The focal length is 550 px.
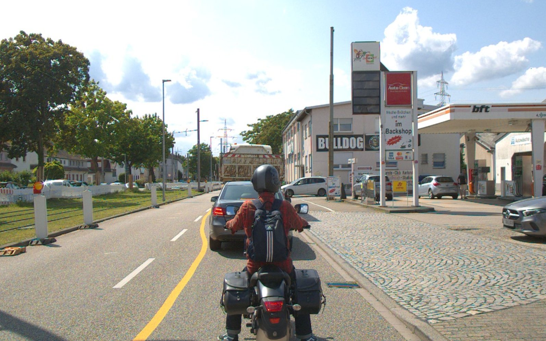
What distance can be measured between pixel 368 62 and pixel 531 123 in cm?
1019

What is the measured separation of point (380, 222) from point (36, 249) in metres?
10.5

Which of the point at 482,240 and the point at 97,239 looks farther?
the point at 97,239

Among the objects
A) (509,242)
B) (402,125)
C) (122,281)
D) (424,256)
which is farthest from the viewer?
(402,125)

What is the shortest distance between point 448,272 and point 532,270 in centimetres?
126

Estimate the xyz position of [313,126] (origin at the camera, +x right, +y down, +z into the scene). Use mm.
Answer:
(3664, -3762, 49871)

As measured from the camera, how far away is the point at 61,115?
144ft

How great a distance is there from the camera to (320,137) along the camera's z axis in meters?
49.9

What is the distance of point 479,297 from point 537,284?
1166mm

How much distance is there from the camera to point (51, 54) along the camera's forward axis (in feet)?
127

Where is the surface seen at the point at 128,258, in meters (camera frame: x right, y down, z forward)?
(-2.91, 1.68, 11.07)

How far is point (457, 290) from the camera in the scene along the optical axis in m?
7.52

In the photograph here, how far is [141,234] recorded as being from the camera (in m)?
15.8

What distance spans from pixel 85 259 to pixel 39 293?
3.45 meters

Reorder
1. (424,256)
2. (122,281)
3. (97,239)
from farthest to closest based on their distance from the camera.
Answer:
(97,239), (424,256), (122,281)

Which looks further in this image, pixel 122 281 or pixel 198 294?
pixel 122 281

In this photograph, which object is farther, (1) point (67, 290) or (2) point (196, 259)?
(2) point (196, 259)

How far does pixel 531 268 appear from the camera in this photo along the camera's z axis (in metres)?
8.82

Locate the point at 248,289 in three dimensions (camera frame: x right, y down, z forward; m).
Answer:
(-0.19, 0.89, 4.30)

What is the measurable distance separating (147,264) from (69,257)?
2.39m

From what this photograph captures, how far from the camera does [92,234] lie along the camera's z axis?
16.1m

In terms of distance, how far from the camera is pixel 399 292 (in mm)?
7507

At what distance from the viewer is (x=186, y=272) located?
910 cm
